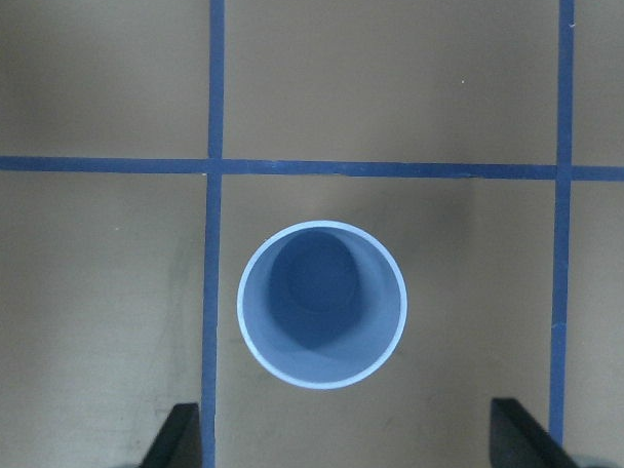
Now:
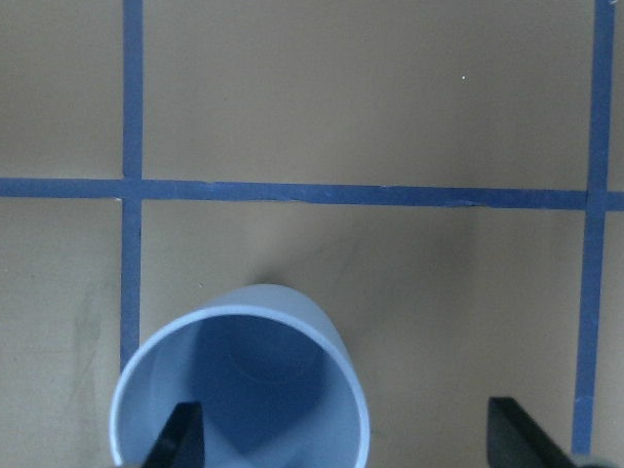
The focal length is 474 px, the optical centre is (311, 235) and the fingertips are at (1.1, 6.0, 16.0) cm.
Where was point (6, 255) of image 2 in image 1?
[116, 217]
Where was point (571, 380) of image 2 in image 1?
[548, 310]
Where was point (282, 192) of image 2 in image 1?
[328, 168]
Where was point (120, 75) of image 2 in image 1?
[207, 77]
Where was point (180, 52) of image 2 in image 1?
[252, 59]
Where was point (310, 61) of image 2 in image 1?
[349, 64]
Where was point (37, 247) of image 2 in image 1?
[140, 212]
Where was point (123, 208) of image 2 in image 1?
[208, 181]
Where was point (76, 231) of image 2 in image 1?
[171, 199]
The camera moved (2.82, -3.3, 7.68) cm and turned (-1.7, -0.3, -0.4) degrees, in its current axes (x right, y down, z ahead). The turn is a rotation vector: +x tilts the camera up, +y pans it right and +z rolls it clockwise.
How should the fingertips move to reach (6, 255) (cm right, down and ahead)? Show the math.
Same point in image 1: (116, 217)
Lens distortion: small
Corrected for the turn = (116, 217) rotated by (1.7, 0.3, 0.4) degrees = (119, 202)
Shift in x = 119 - 6 = 113 px
Pixels from centre = 119 - 311 = -192 px
Depth = (focal length * move right - pixels from centre * move ahead) / shift = (474 * 2.82 - (-192) * 7.68) / 113 = (1336.68 - (-1474.56)) / 113 = 2811.24 / 113 = 24.9 cm
Right of the camera = (x - centre x) * depth / focal length = (6 - 311) * 24.9 / 474 = -16.0 cm
Down from the camera = (y - centre y) * depth / focal length = (255 - 235) * 24.9 / 474 = 1.1 cm
Offset = (right, down, depth) - fingertips = (-16.0, 1.1, 24.9) - (1.1, 6.0, 16.0) = (-17.1, -4.9, 8.9) cm
Between the fingers? no
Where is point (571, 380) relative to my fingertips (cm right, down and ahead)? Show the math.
Same point in image 1: (548, 310)
Lens distortion: small
Corrected for the turn = (548, 310) rotated by (1.7, 0.3, 0.4) degrees = (550, 297)
Shift in y = 297 - 380 = -83 px
Pixels from centre = 297 - 235 = 62 px
Depth = (focal length * move down - pixels from centre * move ahead) / shift = (474 * (-3.3) - 62 * 7.68) / (-83) = (-1564.2 - 476.16) / (-83) = -2040.36 / (-83) = 24.6 cm
Right of the camera = (x - centre x) * depth / focal length = (571 - 311) * 24.6 / 474 = 13.5 cm
Down from the camera = (y - centre y) * depth / focal length = (380 - 235) * 24.6 / 474 = 7.5 cm
Offset = (right, down, depth) - fingertips = (13.5, 7.5, 24.6) - (1.1, 6.0, 16.0) = (12.4, 1.5, 8.6) cm
Between the fingers? no
